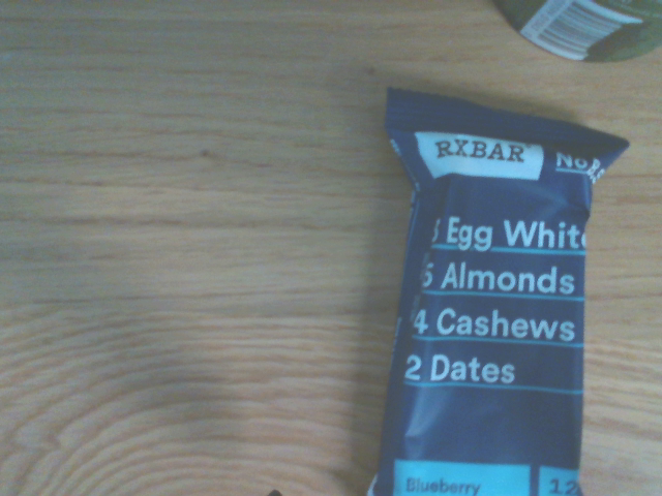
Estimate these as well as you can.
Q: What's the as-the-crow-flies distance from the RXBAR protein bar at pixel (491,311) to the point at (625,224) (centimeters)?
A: 5.5 centimeters
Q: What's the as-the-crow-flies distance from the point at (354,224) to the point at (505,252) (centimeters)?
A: 4.1 centimeters
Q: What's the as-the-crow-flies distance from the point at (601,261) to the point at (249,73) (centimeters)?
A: 11.1 centimeters
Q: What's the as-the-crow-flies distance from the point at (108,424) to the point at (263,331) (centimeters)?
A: 4.6 centimeters
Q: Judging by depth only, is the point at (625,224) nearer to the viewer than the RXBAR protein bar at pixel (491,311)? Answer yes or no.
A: No
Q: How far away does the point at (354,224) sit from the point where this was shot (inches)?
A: 6.8 inches
